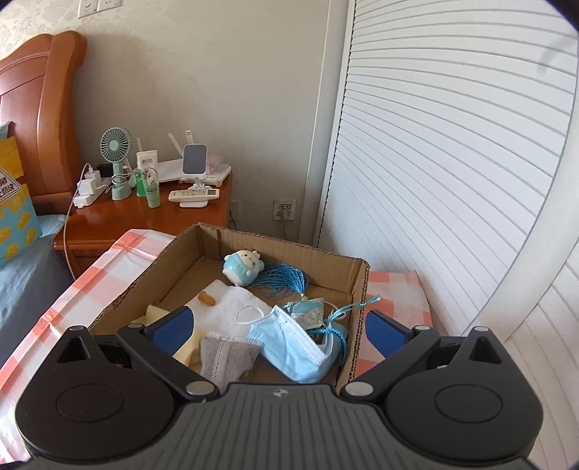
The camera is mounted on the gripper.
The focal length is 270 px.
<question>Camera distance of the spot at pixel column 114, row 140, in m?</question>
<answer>0.612 meters</answer>
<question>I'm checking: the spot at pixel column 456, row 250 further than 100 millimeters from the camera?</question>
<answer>Yes</answer>
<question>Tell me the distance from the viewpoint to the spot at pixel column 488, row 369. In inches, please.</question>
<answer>2.1 inches</answer>
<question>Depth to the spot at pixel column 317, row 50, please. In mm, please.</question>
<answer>690 millimeters</answer>
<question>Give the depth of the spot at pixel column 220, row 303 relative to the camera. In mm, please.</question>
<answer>326 millimeters</answer>
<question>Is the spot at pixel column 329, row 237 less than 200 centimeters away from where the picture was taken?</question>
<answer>Yes</answer>
